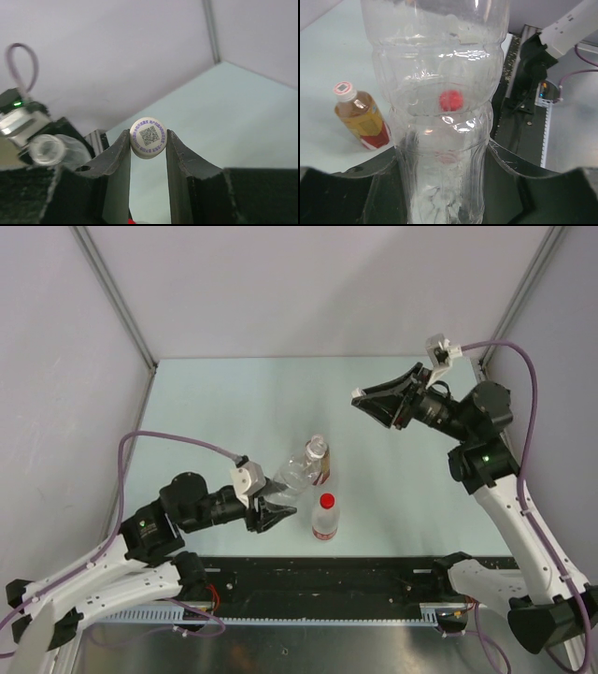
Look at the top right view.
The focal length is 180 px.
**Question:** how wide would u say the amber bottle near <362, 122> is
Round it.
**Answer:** About 7 centimeters

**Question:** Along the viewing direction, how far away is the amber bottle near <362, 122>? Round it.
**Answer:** About 33 centimeters

